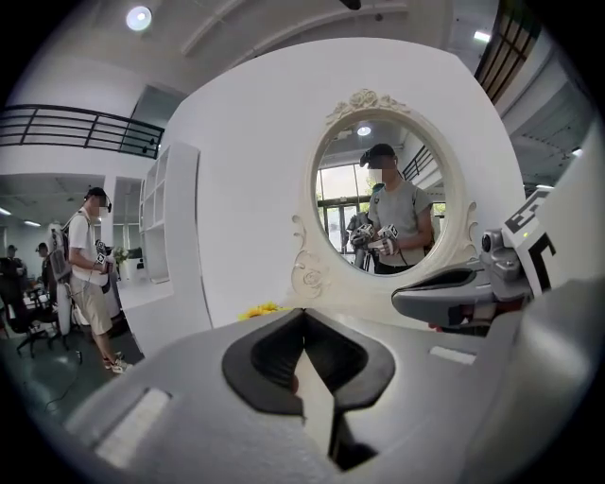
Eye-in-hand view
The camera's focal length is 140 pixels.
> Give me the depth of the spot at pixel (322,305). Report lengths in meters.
0.475
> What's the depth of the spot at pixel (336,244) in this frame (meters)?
0.490
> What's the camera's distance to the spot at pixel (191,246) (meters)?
0.908
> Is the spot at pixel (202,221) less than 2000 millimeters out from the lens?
Yes.
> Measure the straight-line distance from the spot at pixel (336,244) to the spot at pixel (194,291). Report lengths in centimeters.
108.4
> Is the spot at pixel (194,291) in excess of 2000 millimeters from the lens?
No.
